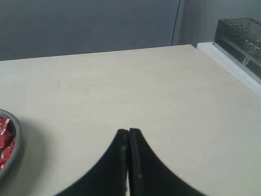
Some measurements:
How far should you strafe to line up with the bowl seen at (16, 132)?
Left: 17.7 centimeters
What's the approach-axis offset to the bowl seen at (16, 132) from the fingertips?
About 17.9 centimeters
